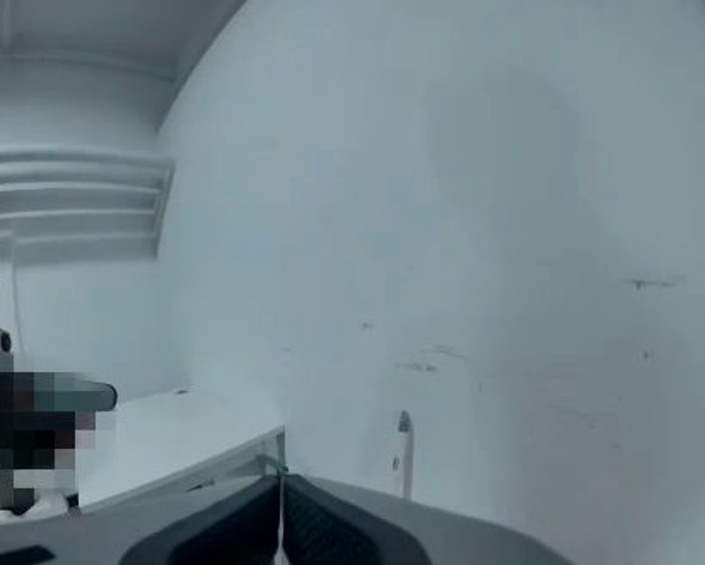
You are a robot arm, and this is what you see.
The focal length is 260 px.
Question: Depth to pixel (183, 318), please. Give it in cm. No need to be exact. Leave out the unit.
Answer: 115

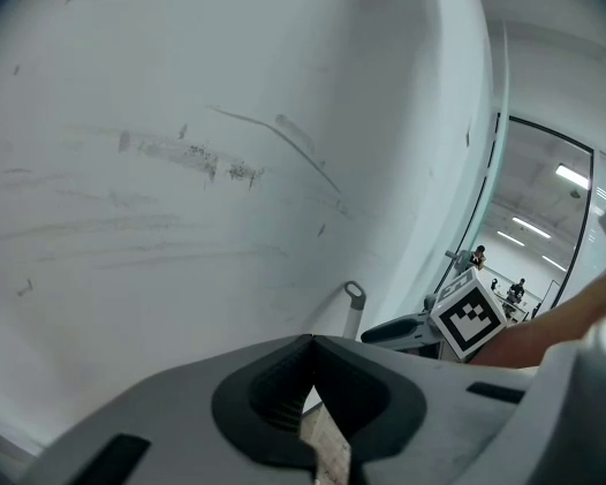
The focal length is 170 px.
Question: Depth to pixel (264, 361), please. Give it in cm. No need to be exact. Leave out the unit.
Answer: 7

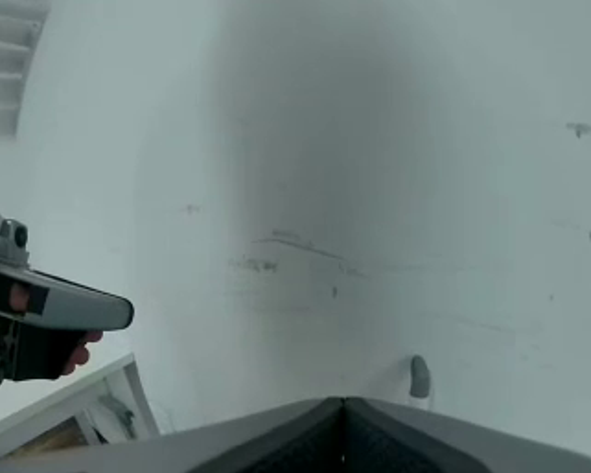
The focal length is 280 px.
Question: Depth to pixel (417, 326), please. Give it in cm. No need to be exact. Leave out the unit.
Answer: 27

